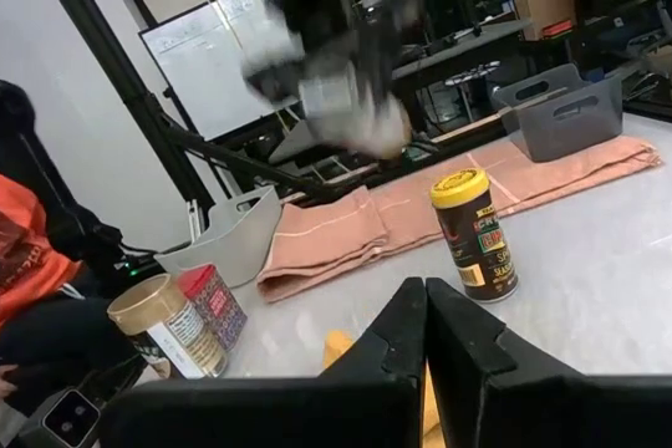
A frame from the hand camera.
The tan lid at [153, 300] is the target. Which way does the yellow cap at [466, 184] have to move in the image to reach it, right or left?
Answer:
left
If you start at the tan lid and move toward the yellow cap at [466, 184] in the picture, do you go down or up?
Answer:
up
